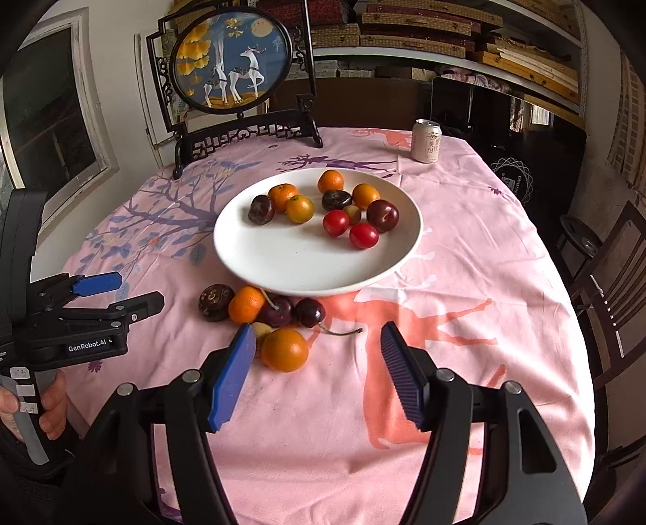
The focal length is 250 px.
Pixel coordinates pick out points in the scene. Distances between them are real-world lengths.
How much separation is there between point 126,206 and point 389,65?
1370 millimetres

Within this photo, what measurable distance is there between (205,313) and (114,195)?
1.35 metres

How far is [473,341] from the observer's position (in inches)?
7.49

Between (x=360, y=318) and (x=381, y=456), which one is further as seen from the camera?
(x=360, y=318)

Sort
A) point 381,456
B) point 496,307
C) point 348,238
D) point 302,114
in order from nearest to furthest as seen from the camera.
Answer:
point 381,456 < point 496,307 < point 348,238 < point 302,114

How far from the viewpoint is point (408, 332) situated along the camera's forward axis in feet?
0.68

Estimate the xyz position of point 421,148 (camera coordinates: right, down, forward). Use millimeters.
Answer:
(216, -246, 455)

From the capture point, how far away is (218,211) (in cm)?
37.6

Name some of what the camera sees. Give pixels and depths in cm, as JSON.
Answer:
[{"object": "loose orange fruit", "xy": [285, 349], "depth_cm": 17.8}, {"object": "worktop", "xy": [464, 283], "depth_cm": 23.8}, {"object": "white plate", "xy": [242, 259], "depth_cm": 27.8}]

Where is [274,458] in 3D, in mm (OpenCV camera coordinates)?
(-33, 143, 139)

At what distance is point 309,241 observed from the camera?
0.30 m

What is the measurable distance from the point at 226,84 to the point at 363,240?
1.753ft

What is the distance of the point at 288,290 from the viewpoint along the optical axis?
211 millimetres

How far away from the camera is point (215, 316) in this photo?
0.23m

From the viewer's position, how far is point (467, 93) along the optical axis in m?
0.79

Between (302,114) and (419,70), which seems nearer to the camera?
(302,114)

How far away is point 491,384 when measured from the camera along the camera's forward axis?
15.7cm

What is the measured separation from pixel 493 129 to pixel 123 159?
10.275 feet
